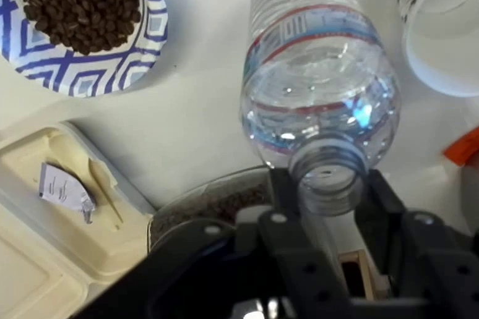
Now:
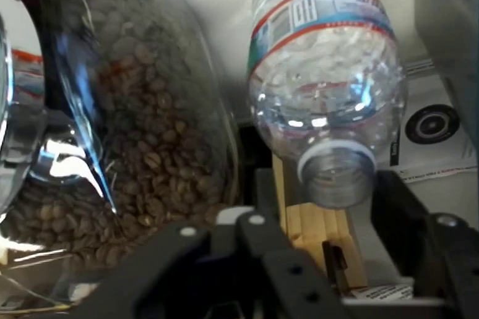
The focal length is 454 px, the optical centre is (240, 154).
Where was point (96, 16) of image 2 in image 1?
hidden
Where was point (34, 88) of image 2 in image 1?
hidden
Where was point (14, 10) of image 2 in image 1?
hidden
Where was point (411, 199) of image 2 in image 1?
on the gripper
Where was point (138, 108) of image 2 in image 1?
hidden
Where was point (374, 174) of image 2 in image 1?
on the gripper
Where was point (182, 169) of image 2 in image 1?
hidden
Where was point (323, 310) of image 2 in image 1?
on the gripper
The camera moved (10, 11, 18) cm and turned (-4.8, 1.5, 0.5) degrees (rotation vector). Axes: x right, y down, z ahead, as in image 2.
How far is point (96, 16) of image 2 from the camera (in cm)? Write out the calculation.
Same point in image 1: hidden, so can't triangulate
Depth ≈ 21.4 cm
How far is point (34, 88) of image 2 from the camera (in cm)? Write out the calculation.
Same point in image 1: hidden, so can't triangulate
Depth ≈ 17.8 cm
